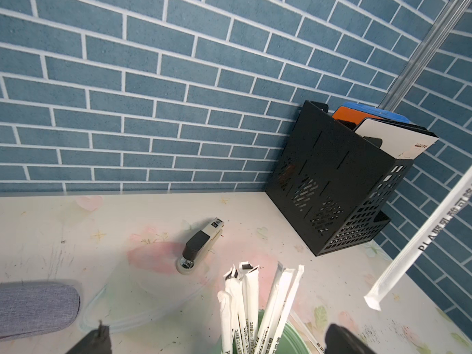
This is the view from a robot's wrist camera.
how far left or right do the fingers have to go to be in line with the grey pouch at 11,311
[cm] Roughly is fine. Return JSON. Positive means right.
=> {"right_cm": -28}
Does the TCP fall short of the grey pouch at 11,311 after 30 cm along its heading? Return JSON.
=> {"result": false}
